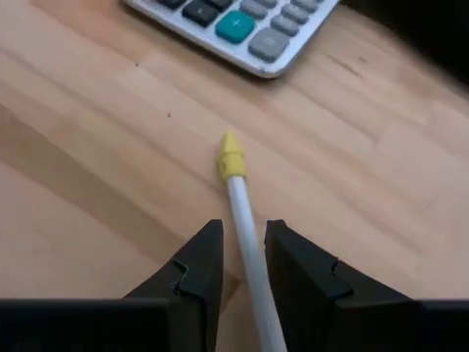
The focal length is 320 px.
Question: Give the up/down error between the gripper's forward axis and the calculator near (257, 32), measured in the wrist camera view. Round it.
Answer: up by 7 centimetres

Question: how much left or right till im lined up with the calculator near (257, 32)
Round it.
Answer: right by 1 centimetre

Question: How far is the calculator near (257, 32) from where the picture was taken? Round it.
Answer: 18 centimetres

